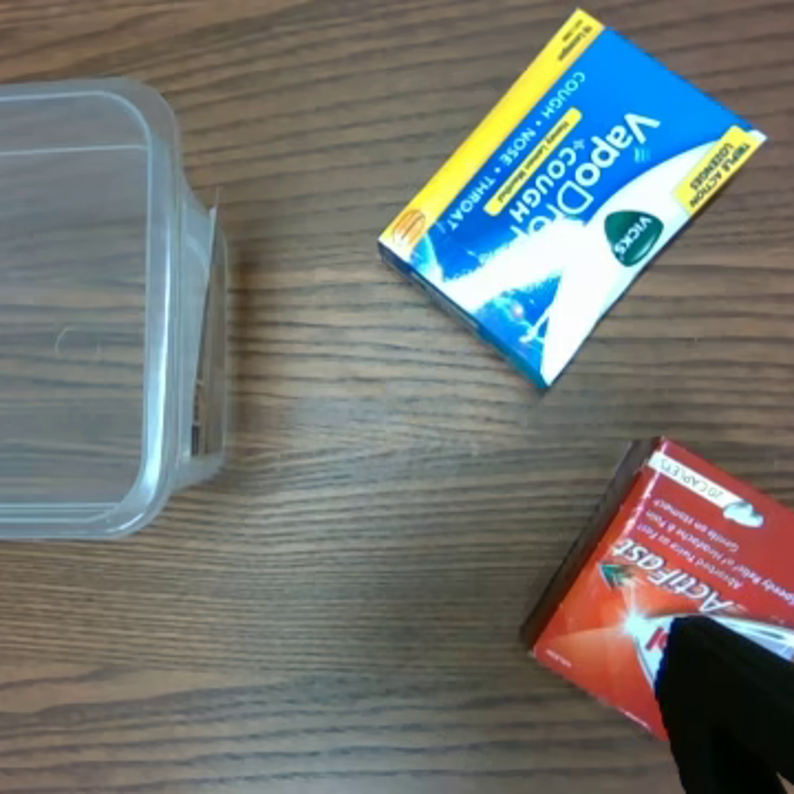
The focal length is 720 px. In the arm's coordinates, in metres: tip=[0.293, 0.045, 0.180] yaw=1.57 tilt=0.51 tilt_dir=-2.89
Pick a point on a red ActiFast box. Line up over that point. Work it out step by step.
Red ActiFast box: at (691, 548)
Where the gripper would land: (379, 513)
Gap right in the picture ≈ 0.103 m
Gap up in the picture ≈ -0.006 m
Picture right, in the arm's axes = (cos(yaw), sin(yaw)) = (cos(1.57), sin(1.57)) = (0.001, 1.000)
Picture up, in the arm's axes = (-sin(yaw), cos(yaw)) = (-1.000, 0.001)
Move = gap right × picture right + gap up × picture up = 0.103 × (0.001, 1.000) + (-0.006) × (-1.000, 0.001) = (0.006, 0.103) m
Target = tip + move = (0.293, 0.045) + (0.006, 0.103) = (0.299, 0.148) m
Distance to move = √(0.006² + 0.103²) = 0.103 m
Lined up to begin with (within 0.02 m)? 0.103 ≥ 0.02, so no
